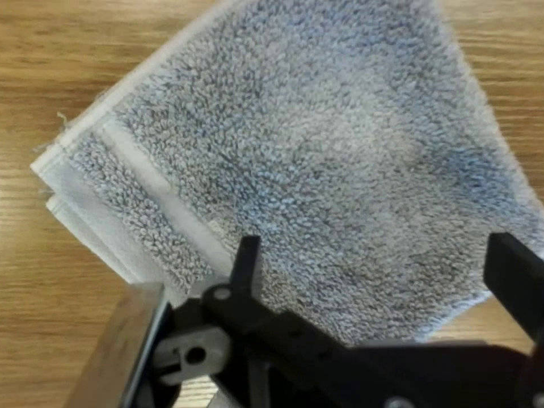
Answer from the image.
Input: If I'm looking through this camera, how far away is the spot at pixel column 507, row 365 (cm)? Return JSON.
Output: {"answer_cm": 8.3}
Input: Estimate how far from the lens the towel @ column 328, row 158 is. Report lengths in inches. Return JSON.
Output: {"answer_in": 6.9}
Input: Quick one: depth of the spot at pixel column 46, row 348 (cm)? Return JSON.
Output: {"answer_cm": 21.2}
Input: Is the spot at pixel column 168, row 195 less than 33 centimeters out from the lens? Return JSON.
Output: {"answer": true}
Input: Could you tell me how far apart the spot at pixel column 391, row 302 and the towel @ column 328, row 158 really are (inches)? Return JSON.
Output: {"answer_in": 3.0}
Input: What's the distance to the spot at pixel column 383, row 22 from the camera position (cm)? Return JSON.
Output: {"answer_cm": 16.2}
